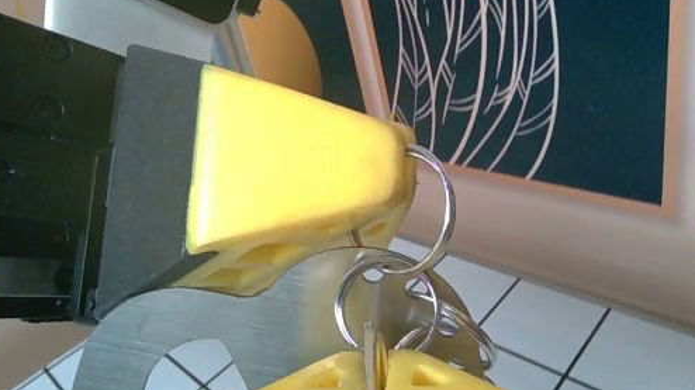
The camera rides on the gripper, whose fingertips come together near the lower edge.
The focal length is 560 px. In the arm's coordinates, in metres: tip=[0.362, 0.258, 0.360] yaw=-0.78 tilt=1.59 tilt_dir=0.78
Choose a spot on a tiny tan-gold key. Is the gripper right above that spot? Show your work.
Tiny tan-gold key: at (373, 354)
Where the gripper would land: below the picture
Offset right in the picture ≈ 0.001 m
Offset up in the picture ≈ -0.002 m
Picture right, in the arm's axes = (cos(yaw), sin(yaw)) = (cos(-0.78), sin(-0.78)) = (0.711, -0.703)
Picture up, in the arm's axes = (-sin(yaw), cos(yaw)) = (0.703, 0.711)
Move = offset right · picture right + offset up · picture up = 0.001 · (0.711, -0.703) + (-0.002) · (0.703, 0.711) = (-0.001, -0.002) m
Target = tip + move = (0.362, 0.258) + (-0.001, -0.002) = (0.361, 0.256) m
Distance to move = √((-0.001)² + (-0.002)²) = 0.002 m
Lined up (within 0.02 m)? 0.002 < 0.02, so yes
